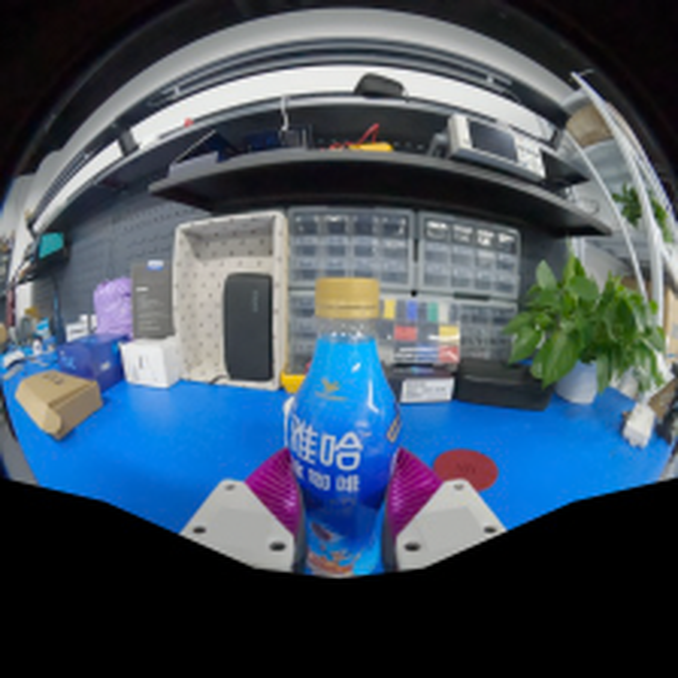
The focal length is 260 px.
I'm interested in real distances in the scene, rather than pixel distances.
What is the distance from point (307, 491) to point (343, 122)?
765mm

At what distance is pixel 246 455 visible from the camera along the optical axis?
30.9 cm

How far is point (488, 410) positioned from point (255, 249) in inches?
22.93

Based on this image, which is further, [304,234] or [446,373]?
[304,234]

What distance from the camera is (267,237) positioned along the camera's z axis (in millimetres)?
533

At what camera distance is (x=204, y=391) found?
47.9 cm

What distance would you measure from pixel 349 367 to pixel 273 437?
11.86 inches

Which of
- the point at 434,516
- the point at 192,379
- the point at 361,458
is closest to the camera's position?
the point at 434,516

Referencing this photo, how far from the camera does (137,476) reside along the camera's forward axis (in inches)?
8.50

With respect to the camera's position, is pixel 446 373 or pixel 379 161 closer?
pixel 379 161

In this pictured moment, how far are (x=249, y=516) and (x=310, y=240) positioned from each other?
0.550 meters

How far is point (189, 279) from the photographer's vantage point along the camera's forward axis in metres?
0.529

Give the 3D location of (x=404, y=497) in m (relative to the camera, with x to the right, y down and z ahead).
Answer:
(0.025, 0.064, 0.089)

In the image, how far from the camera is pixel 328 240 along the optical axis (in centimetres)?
54.7

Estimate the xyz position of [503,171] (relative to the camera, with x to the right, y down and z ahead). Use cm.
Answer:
(32.5, -33.1, 36.5)

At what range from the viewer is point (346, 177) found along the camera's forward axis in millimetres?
484

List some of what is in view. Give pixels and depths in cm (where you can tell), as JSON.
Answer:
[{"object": "blue table", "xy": [122, 455]}, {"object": "bottle", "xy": [346, 455], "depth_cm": 9.7}, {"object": "cap", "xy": [352, 301], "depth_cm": 10.9}, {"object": "plant", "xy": [585, 322]}]

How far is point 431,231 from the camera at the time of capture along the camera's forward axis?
52.9cm
